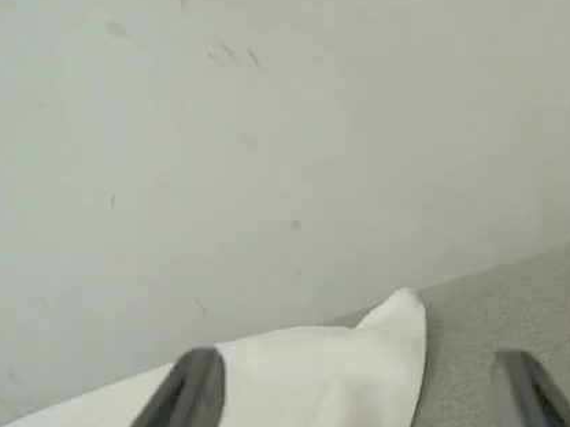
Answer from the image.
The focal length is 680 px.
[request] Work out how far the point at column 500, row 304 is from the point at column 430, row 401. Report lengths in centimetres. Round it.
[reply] 10
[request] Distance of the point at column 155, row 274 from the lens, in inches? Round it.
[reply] 26
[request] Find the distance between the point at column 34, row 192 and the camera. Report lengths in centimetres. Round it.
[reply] 65
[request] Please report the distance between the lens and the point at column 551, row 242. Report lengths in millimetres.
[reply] 608
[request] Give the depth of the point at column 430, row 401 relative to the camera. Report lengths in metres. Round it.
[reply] 0.34
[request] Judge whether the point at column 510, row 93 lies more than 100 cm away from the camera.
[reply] no
